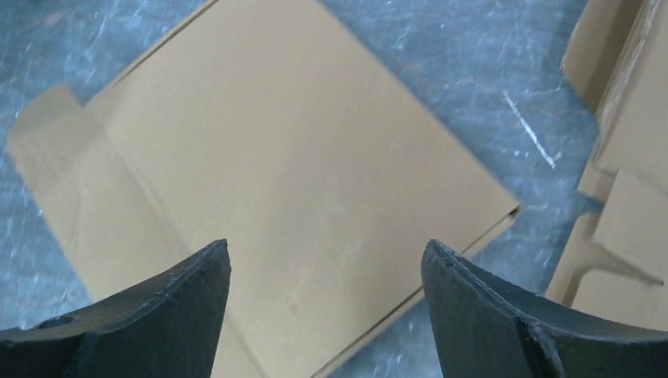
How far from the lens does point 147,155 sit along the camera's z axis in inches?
10.92

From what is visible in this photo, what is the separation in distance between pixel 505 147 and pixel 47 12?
458mm

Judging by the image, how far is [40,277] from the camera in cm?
34.0

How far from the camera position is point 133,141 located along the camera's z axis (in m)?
0.281

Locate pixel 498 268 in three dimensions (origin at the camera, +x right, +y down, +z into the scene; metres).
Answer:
(0.118, 0.057, 0.284)

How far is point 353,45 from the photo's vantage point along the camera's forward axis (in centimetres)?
27.3

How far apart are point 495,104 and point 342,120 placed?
0.131 m

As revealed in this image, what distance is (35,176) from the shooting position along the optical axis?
0.890 feet

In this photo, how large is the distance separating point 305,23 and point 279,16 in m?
0.021

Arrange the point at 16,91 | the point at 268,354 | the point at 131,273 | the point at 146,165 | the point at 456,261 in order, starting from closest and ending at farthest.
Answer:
1. the point at 456,261
2. the point at 268,354
3. the point at 131,273
4. the point at 146,165
5. the point at 16,91

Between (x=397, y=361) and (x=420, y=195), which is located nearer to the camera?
(x=420, y=195)

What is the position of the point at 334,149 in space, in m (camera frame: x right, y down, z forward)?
(0.000, -0.025, 0.257)

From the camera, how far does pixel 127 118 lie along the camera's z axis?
0.286 m

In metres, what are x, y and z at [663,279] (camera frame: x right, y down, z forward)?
(0.218, 0.060, 0.261)

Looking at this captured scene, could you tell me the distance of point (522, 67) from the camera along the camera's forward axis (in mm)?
315

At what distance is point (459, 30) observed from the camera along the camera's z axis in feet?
1.082

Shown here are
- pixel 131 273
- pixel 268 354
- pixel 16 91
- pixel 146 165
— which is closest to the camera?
pixel 268 354

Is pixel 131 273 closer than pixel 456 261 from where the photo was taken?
No

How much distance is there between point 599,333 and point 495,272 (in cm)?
23.4

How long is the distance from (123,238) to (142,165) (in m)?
0.052

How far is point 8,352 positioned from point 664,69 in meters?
0.384

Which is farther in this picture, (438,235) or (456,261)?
(438,235)

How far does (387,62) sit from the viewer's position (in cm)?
33.3
